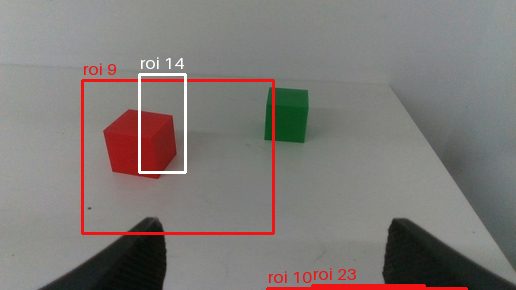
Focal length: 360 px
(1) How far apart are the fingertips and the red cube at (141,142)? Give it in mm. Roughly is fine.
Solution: About 279 millimetres
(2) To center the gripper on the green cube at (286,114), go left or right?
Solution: Right
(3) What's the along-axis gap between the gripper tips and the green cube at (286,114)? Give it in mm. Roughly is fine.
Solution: About 323 millimetres
